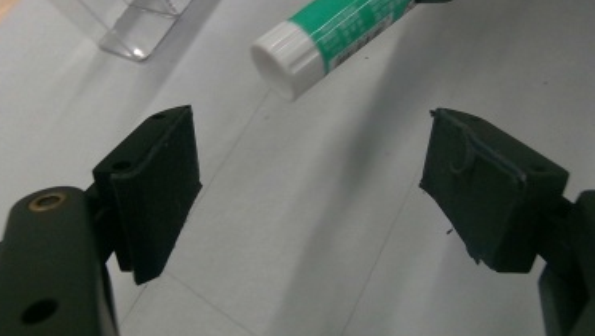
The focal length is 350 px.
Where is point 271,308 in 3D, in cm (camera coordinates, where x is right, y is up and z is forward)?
(-1.1, -6.0, 15.0)

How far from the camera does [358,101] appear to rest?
181mm

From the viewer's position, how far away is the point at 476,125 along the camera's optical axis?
3.71 inches

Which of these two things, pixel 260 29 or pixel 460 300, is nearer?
pixel 460 300

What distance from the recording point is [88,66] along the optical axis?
25.0 centimetres

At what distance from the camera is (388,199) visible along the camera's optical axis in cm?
15.6

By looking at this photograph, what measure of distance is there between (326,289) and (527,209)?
9.1cm

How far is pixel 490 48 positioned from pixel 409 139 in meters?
0.064

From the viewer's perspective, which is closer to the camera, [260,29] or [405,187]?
[405,187]

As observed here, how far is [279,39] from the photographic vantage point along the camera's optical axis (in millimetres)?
114

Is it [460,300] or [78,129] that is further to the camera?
[78,129]

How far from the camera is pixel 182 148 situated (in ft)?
0.317

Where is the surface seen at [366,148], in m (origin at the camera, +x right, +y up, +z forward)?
(0.033, 0.009, 0.169)

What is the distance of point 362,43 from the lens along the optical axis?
5.05 inches

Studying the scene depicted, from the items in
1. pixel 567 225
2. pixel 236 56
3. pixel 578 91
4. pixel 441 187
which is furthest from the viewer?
pixel 236 56

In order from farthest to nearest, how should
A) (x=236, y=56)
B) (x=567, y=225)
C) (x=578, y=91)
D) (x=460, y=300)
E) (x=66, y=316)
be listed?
(x=236, y=56) > (x=578, y=91) > (x=460, y=300) > (x=567, y=225) > (x=66, y=316)

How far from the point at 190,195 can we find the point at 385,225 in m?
0.088

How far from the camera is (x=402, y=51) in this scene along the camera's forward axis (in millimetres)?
186

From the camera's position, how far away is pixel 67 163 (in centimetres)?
21.5

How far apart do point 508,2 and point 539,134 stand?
3.13 inches

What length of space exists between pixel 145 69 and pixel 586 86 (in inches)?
9.66

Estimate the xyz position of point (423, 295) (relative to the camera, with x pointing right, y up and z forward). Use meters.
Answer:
(0.049, -0.050, 0.137)

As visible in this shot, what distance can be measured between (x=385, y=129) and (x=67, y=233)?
0.141 meters
